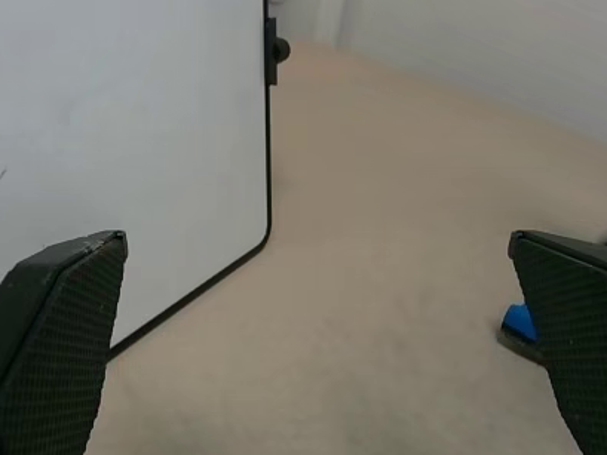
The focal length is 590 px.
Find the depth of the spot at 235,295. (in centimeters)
29.3 cm
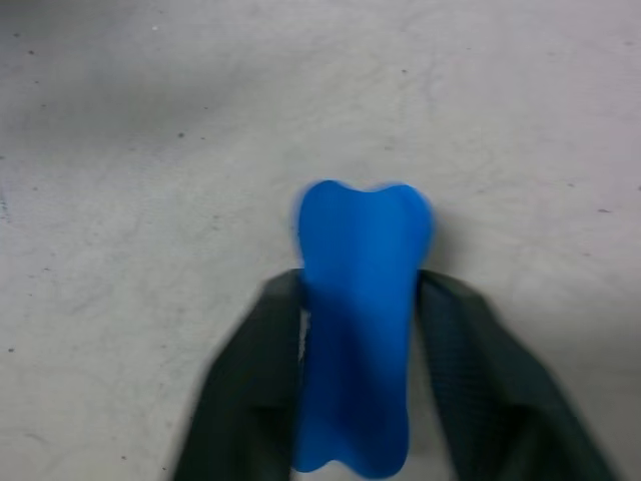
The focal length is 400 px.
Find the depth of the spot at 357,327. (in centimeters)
9.1 cm
